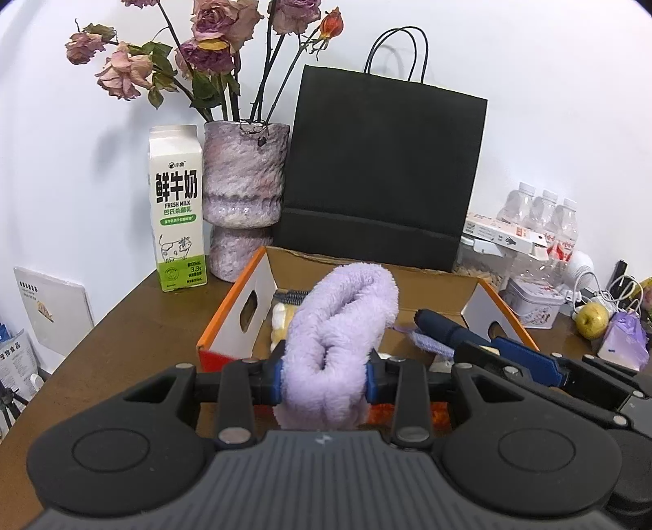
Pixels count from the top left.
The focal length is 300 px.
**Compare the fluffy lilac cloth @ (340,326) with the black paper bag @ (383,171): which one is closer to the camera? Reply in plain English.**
Measured from the camera, the closer of the fluffy lilac cloth @ (340,326) and the black paper bag @ (383,171) is the fluffy lilac cloth.

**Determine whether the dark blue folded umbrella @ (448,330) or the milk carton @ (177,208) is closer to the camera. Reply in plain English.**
Comparing the dark blue folded umbrella @ (448,330) with the milk carton @ (177,208), the nearer to the camera is the dark blue folded umbrella.

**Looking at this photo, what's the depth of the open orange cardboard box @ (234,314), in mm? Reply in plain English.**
The distance between the camera and the open orange cardboard box @ (234,314) comes out to 288 mm.

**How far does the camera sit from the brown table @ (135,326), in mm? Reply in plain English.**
The camera is separated from the brown table @ (135,326) by 321 mm.

